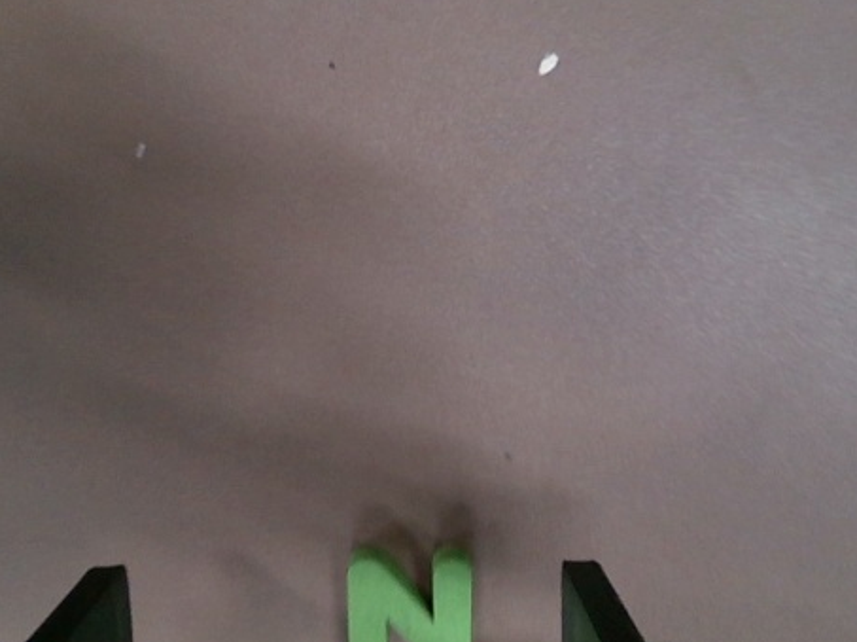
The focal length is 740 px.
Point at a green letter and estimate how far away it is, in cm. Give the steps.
Pixel: (383, 599)
Edge pixels: (349, 614), (472, 614)
Apparent size = 472 - 349 = 123 px
Physical size ≈ 2.9 cm
Depth = focal length × physical size / apparent size = 740 × 2.9 / 123 = 17.4 cm
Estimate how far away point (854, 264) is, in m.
0.165
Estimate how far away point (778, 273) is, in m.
0.166
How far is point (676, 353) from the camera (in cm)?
16.9
